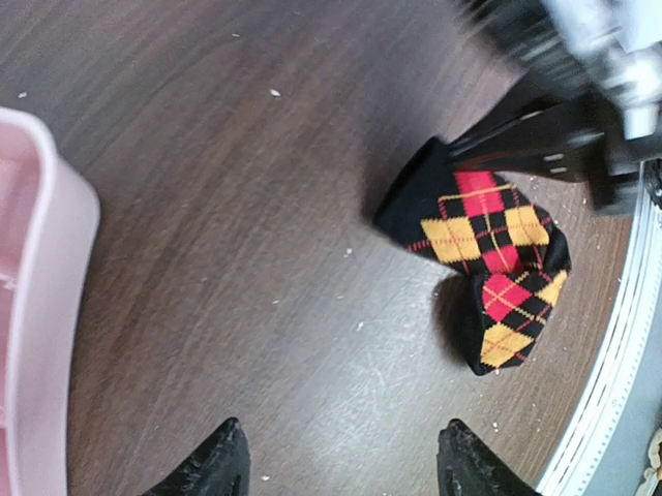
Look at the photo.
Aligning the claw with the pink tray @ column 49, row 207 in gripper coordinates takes 10.9 centimetres to the left and 6.4 centimetres up.
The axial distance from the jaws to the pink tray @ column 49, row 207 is 3.2 centimetres.
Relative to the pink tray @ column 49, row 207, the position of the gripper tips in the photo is lower.
